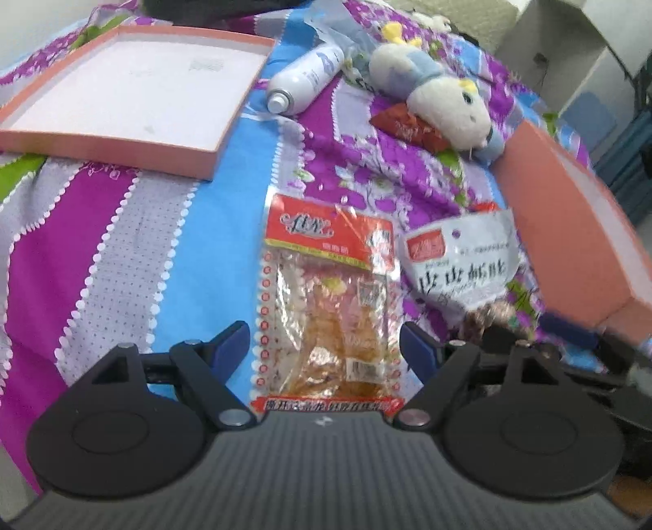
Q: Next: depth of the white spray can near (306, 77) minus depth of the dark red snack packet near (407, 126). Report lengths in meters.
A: -0.062 meters.
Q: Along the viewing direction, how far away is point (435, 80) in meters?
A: 0.374 meters.
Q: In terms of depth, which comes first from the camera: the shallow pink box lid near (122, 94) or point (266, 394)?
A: Point (266, 394).
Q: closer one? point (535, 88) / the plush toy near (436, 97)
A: The plush toy near (436, 97).
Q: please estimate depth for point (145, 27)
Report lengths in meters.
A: 0.354 meters.
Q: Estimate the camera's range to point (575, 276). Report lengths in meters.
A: 0.259 meters.
